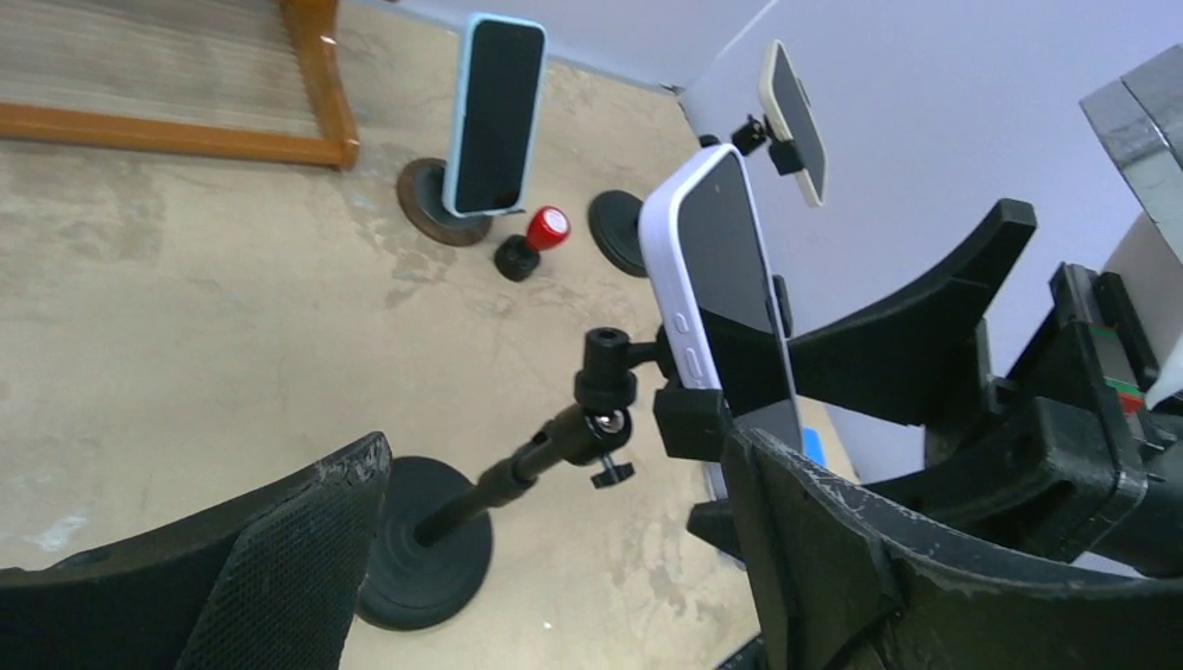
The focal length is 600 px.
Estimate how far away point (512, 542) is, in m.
0.450
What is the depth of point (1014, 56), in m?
0.678
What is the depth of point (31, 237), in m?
0.344
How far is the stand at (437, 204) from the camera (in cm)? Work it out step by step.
True size ~ 8.9 cm
Endpoints: (406, 167), (472, 245)
Size in the image = sqrt((472 - 406)**2 + (245 - 167)**2) = 102 px
Distance = focal length * true size / size in the image = 600 * 8.9 / 102 = 52.4 cm
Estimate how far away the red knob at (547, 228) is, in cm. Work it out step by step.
True size ~ 4.1 cm
Endpoints: (529, 246), (563, 213)
Size in the image = sqrt((563 - 529)**2 + (246 - 213)**2) = 47 px
Distance = focal length * true size / size in the image = 600 * 4.1 / 47 = 52.3 cm
